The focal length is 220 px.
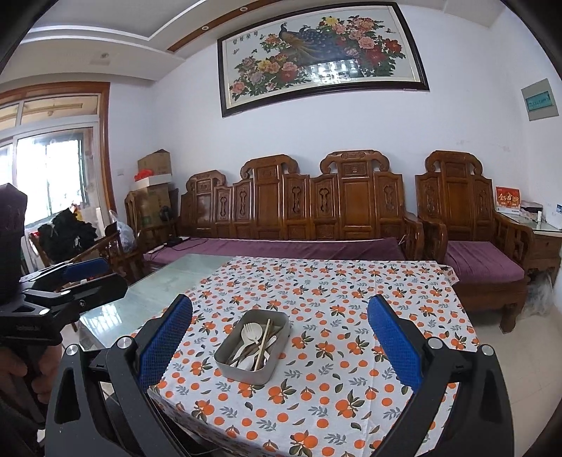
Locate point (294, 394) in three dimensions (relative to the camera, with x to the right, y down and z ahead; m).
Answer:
(0.029, 0.314, 0.349)

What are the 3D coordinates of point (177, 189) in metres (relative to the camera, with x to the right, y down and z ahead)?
(-1.174, -0.547, 2.255)

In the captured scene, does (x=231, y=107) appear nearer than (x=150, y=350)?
No

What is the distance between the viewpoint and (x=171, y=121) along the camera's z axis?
2.050 metres

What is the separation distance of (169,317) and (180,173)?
2.497 m

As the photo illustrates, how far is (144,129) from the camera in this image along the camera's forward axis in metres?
2.092

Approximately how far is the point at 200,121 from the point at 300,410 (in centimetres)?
237.5

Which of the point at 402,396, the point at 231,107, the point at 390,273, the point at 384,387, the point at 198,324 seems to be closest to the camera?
the point at 402,396

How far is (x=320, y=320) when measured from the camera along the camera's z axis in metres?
0.575

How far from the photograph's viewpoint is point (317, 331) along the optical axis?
53.3cm

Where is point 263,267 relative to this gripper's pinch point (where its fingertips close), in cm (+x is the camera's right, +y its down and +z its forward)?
(-7.4, 10.1, 85.3)

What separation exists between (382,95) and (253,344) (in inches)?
69.41

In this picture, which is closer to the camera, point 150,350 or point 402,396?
point 150,350

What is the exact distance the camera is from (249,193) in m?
1.844

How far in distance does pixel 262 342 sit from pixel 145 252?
177.0 centimetres

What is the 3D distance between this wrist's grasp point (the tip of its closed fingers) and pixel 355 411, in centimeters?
35.1

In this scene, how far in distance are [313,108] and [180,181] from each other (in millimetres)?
1639

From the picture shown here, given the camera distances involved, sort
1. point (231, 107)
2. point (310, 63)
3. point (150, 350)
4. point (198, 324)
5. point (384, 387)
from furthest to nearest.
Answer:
point (231, 107) → point (310, 63) → point (198, 324) → point (384, 387) → point (150, 350)

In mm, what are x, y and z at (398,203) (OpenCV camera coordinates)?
(850, -242, 1370)

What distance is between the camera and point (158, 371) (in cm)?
6.8

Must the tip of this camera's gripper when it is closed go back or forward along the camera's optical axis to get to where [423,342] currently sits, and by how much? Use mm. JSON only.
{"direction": "back", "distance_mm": 63}

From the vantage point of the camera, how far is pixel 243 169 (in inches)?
71.94

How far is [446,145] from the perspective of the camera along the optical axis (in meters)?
1.161

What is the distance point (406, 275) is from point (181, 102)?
261.0cm

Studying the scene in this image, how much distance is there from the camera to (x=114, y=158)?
180.3 cm

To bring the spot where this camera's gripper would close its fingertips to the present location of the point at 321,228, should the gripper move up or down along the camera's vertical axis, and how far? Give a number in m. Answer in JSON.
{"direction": "up", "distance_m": 0.101}

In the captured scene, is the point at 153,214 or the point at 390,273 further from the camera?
the point at 153,214
